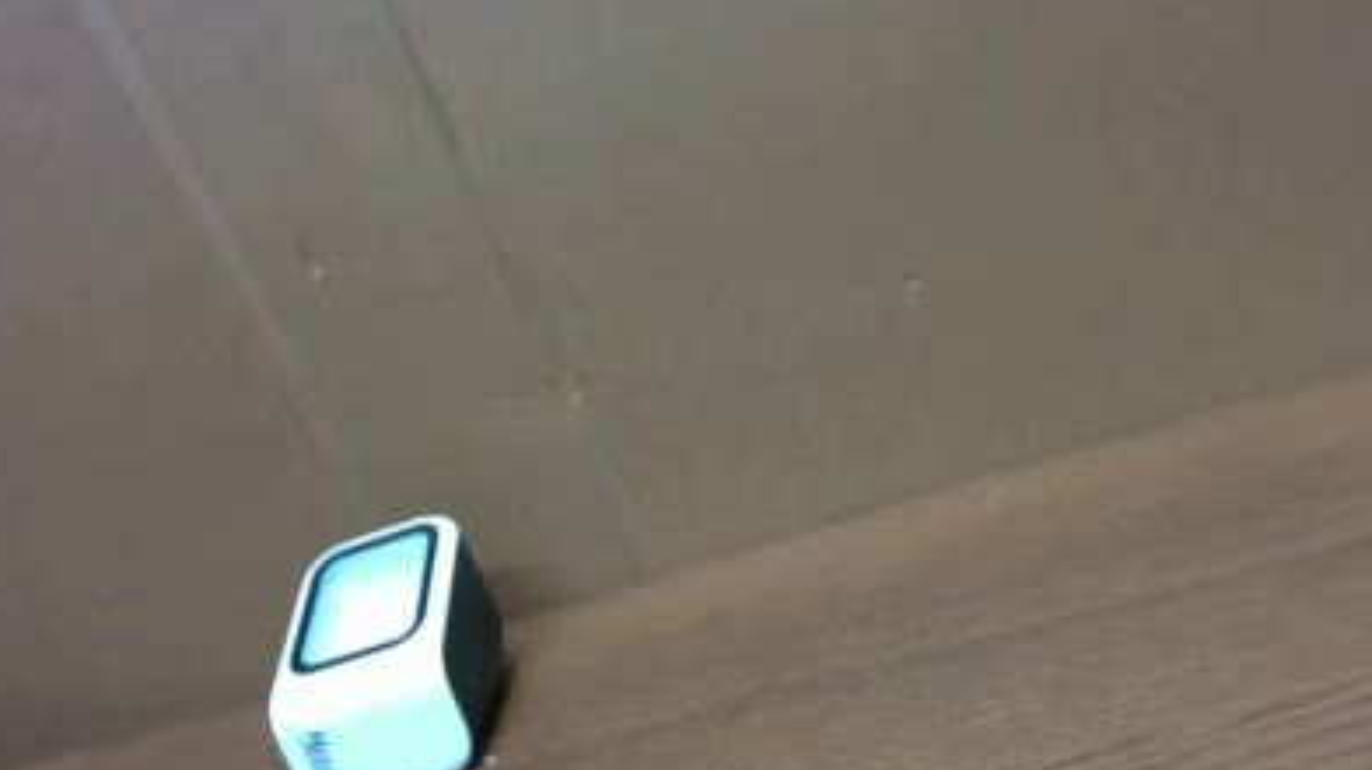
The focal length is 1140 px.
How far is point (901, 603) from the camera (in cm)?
53.1
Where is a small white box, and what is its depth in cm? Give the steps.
Location: (393, 663)
Edges: (269, 698), (500, 626)
Size in the image = sqrt((500 - 269)^2 + (698 - 626)^2) = 242 px
Real size: about 11.2 cm
Distance from the camera = focal length * real size / size in the image = 1140 * 11.2 / 242 = 52.8 cm
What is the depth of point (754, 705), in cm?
49.4
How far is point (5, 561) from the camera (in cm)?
67.1
